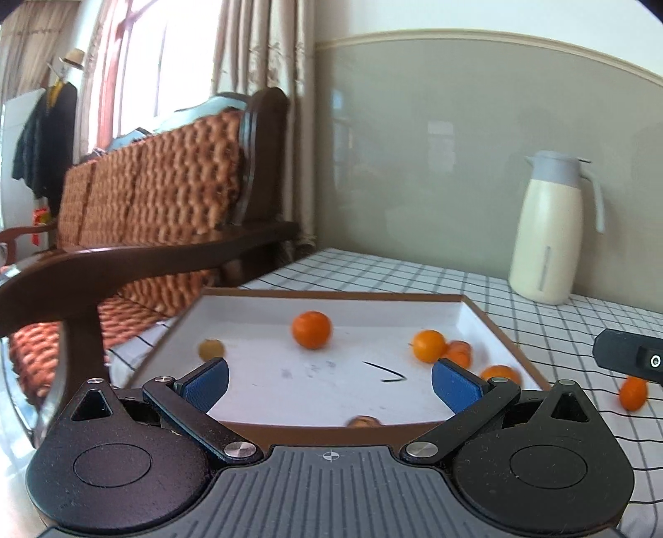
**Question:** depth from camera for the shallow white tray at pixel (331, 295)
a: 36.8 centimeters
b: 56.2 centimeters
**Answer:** a

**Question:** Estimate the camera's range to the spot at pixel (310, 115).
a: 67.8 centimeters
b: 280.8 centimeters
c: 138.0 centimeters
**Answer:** a

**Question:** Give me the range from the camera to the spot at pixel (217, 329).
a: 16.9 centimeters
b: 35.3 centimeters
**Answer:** b

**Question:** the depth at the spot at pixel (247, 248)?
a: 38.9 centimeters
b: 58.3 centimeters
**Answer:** b

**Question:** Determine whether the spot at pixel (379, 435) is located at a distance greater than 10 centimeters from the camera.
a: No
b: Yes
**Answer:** b

